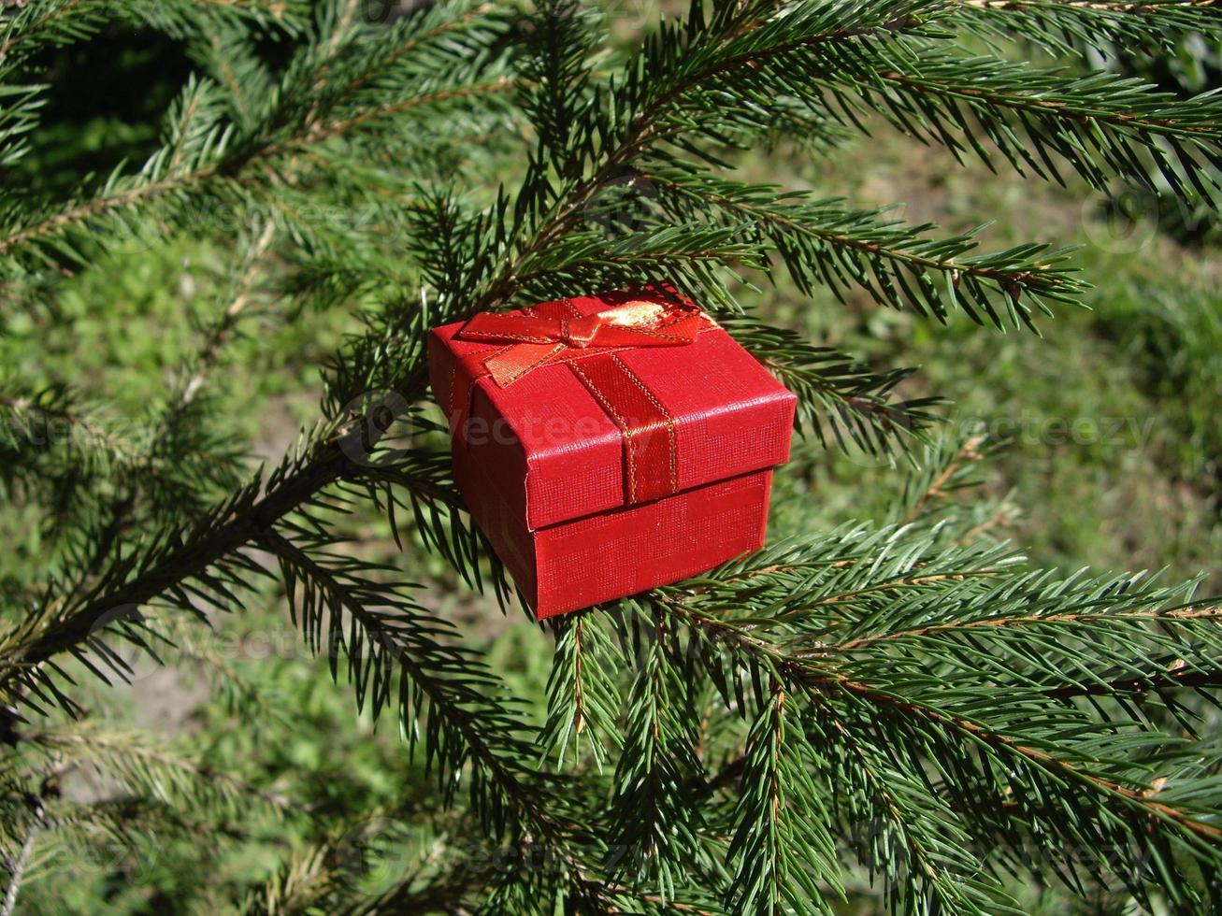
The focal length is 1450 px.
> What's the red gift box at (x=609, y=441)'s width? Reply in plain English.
About 5.1 centimeters.
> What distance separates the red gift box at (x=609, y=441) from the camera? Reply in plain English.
Looks like 21.6 centimeters.
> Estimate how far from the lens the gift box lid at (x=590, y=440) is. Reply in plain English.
The gift box lid at (x=590, y=440) sits about 21.5 centimeters away.
